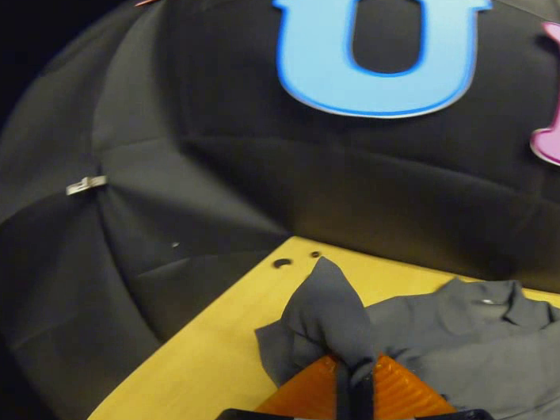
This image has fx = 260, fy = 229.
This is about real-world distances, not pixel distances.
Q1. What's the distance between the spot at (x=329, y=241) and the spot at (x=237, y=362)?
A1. 35.0 cm.

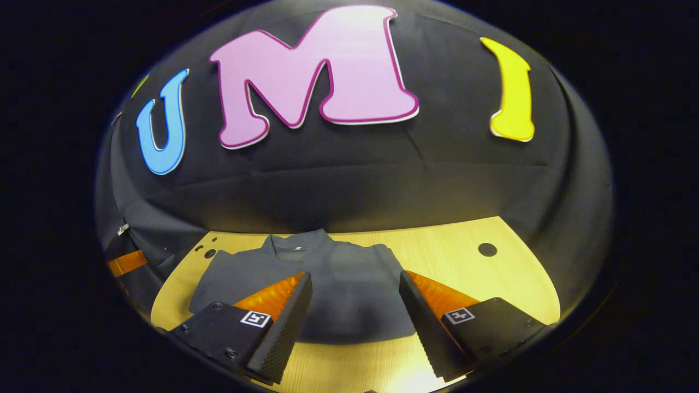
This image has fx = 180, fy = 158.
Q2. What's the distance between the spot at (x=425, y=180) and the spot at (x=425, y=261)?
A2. 20.1 cm.

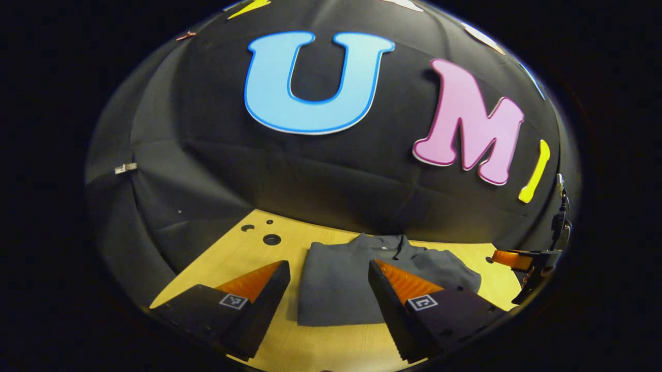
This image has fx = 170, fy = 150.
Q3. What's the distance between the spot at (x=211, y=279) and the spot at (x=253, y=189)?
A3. 32.2 cm.

